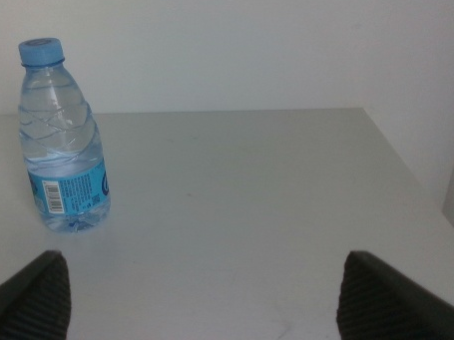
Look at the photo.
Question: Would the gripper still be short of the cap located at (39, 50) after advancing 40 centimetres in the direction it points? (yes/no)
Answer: No.

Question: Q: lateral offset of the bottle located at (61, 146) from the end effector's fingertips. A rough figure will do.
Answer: 10 centimetres to the left.

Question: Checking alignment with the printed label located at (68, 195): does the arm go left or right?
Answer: Left.

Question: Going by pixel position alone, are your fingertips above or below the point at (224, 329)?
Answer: Above.

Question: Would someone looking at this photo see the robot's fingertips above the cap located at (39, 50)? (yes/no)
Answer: No.

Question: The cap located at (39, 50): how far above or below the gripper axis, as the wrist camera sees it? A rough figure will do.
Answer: 3 centimetres up.

